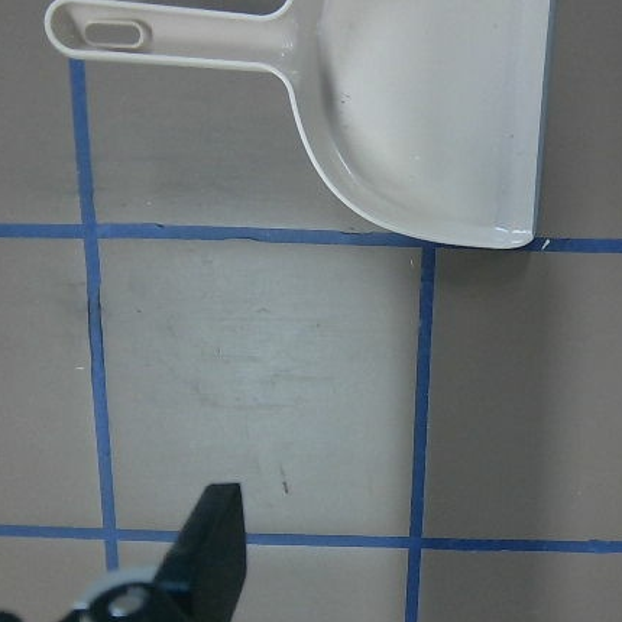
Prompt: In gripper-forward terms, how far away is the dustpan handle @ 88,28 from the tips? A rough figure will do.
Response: Close to 25 centimetres.

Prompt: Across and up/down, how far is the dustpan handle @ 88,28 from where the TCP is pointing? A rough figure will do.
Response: Move 19 centimetres to the left and 15 centimetres up.

